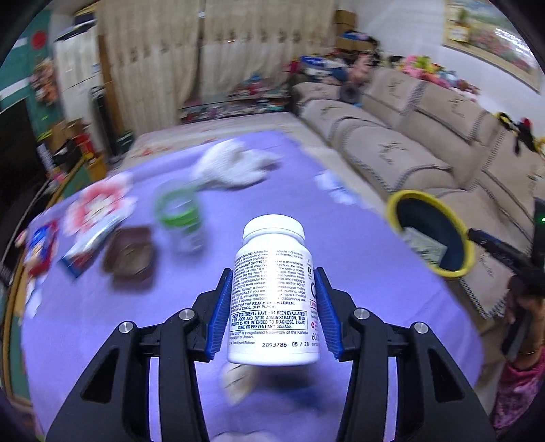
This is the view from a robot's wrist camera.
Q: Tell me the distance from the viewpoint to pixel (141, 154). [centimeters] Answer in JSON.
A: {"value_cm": 156.0}
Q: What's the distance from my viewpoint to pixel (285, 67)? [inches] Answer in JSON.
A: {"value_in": 83.8}
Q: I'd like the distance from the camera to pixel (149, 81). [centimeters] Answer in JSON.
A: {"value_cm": 175.2}
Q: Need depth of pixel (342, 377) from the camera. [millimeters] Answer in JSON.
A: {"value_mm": 139}
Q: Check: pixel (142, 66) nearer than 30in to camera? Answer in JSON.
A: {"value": false}
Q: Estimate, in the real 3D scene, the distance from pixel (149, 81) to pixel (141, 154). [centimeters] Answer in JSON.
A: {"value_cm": 114.4}
